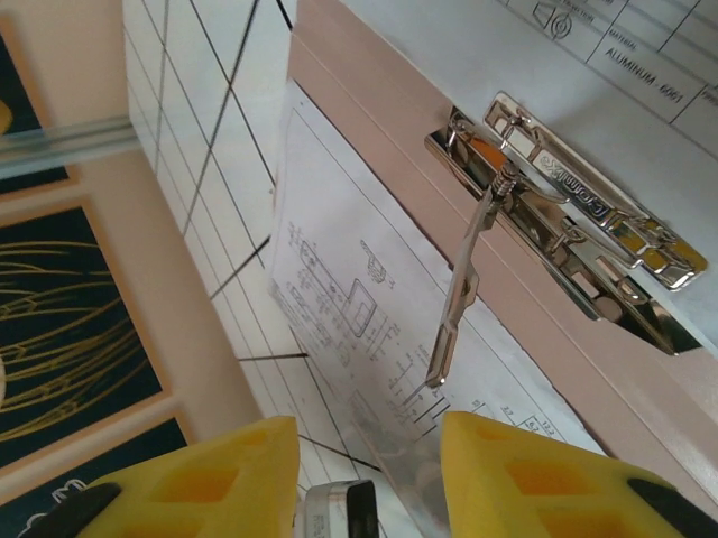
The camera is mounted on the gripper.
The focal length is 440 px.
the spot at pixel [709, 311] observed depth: 10.7 centimeters
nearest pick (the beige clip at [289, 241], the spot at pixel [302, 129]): Not in view
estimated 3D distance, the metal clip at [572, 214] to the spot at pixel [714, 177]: 3.5 centimeters
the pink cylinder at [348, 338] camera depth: Not in this picture
